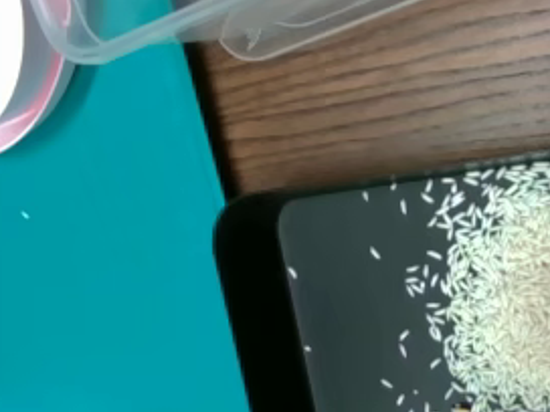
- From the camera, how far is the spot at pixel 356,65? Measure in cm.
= 29.0
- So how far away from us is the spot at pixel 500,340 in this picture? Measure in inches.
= 10.8
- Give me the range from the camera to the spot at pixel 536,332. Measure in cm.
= 26.6
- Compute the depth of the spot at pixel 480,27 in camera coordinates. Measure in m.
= 0.261
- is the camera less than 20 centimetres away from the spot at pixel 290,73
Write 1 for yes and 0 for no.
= 0
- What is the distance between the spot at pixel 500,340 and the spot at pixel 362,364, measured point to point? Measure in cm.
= 6.8
